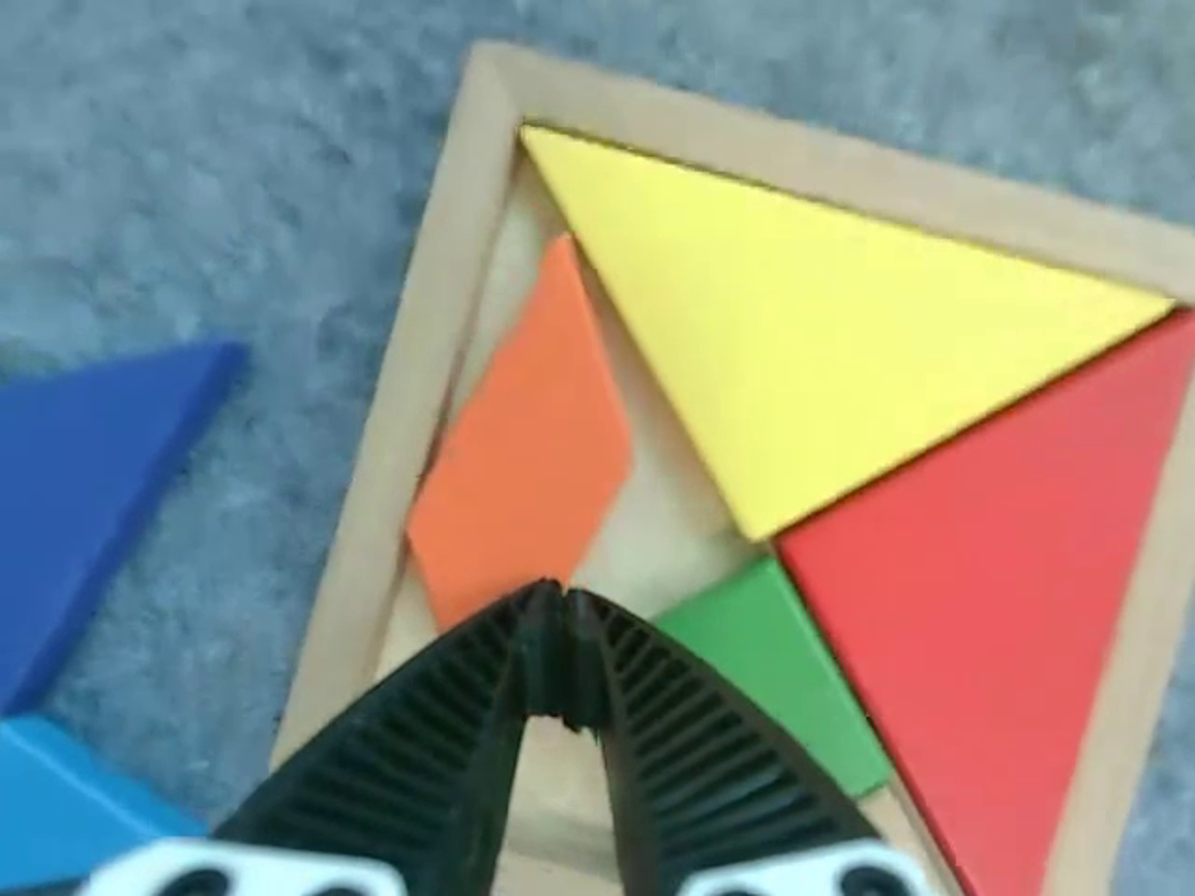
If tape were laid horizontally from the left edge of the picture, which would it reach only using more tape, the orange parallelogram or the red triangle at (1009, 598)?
the red triangle
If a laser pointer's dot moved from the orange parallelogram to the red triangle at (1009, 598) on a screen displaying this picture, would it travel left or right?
right
